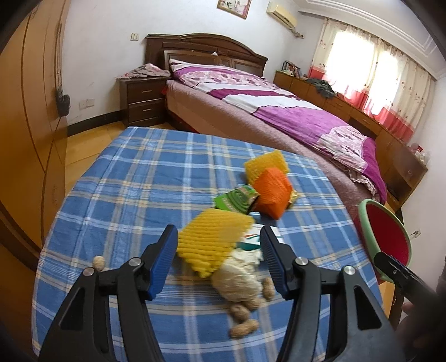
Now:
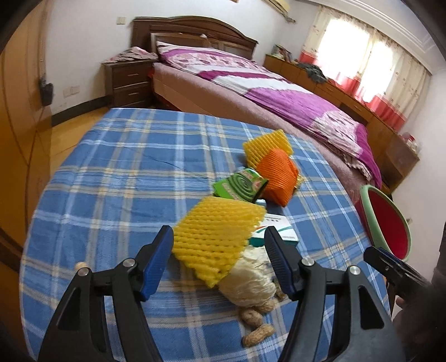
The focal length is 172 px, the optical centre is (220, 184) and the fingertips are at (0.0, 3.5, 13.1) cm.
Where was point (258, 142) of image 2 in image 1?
[257, 162]
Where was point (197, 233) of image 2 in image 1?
[196, 237]
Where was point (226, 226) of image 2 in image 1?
[220, 232]
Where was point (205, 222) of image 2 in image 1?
[203, 228]
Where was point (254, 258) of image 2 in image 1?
[241, 258]
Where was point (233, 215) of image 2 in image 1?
[227, 223]
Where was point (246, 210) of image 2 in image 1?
[239, 220]
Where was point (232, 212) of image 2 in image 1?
[226, 221]
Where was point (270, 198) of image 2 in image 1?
[264, 211]
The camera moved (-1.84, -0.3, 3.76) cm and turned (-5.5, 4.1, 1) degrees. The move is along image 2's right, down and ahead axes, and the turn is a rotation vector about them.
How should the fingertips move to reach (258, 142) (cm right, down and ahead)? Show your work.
In image 1: (257, 162)
Lens distortion: small
Corrected for the turn = (257, 162) rotated by (5.5, -4.1, -1) degrees = (244, 145)
Disparity in x = 244 - 258 = -14 px
Pixels from centre = 244 - 220 = 24 px
Depth = (focal length * move right - pixels from centre * move ahead) / disparity = (172 * (-1.84) - 24 * 3.76) / (-14) = (-316.48 - 90.24) / (-14) = -406.72 / (-14) = 29.1 cm
Right of the camera ~ 6.6 cm
Down from the camera ~ -7.3 cm
Offset = (right, down, depth) - fingertips = (6.6, -7.3, 29.1) - (0.0, 3.5, 13.1) = (6.6, -10.8, 16.0) cm
Would the fingertips close on that exact spot? no
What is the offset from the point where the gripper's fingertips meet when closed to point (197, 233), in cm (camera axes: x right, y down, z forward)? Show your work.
In image 1: (196, 237)
Lens distortion: too large to triangulate
Estimated depth ~ 14.8 cm
Right of the camera ~ -2.1 cm
Down from the camera ~ 4.4 cm
Offset = (right, down, depth) - fingertips = (-2.1, 4.4, 14.8) - (0.0, 3.5, 13.1) = (-2.1, 0.9, 1.7) cm
Would the fingertips close on that exact spot? maybe
